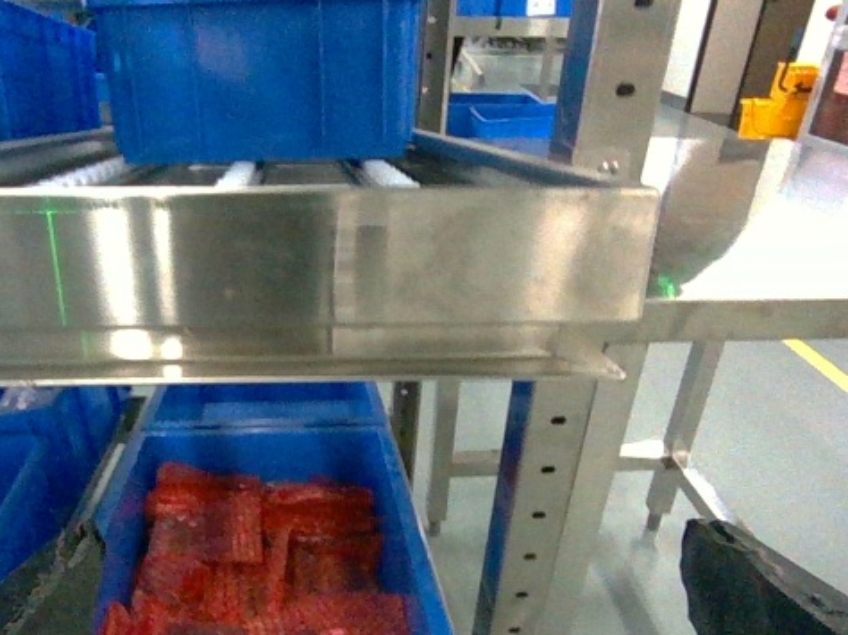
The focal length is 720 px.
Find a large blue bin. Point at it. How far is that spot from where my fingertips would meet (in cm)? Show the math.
Where the fingertips would meet: pixel (387, 555), depth: about 10.1 cm
Large blue bin: pixel (249, 54), depth: about 75.5 cm
Forward = object depth - fingertip depth = 75.5 - 10.1 = 65.4 cm
Right of the fingertips: about -8.7 cm
Down from the fingertips: about -38.0 cm
Distance = sqrt(forward^2 + right^2 + down^2) = sqrt(65.4^2 + (-8.7)^2 + (-38.0)^2) = 76.1 cm
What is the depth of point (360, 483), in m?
1.025
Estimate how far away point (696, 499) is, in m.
1.318
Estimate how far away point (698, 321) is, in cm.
57.7
